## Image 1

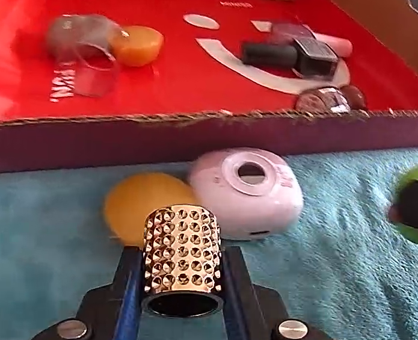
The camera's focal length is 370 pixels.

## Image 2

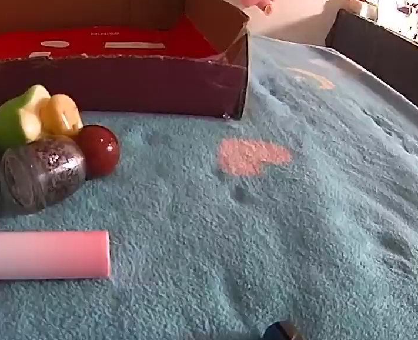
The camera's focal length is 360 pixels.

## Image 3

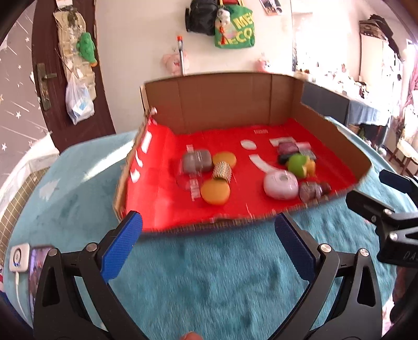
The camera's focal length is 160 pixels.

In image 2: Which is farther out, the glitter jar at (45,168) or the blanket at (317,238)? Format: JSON {"estimate": "blanket"}
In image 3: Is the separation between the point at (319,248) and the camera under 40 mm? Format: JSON {"estimate": false}
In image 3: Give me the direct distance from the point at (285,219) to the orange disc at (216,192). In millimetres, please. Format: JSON {"estimate_mm": 118}
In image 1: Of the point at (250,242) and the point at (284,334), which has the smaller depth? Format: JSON {"estimate": "point at (284,334)"}
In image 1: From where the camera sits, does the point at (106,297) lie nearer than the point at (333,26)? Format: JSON {"estimate": true}
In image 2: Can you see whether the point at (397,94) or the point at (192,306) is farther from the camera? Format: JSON {"estimate": "point at (397,94)"}
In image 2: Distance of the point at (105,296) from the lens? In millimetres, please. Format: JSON {"estimate_mm": 114}
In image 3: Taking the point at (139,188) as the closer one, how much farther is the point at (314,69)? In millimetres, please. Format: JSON {"estimate_mm": 960}
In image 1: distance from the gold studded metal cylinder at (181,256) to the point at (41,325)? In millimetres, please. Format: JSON {"estimate_mm": 64}
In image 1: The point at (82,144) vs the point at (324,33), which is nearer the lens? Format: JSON {"estimate": "point at (82,144)"}
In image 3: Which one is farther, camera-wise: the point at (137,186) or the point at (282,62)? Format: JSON {"estimate": "point at (282,62)"}
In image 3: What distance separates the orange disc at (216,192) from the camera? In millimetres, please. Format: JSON {"estimate_mm": 204}
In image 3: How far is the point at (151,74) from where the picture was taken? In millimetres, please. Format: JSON {"estimate_mm": 1108}
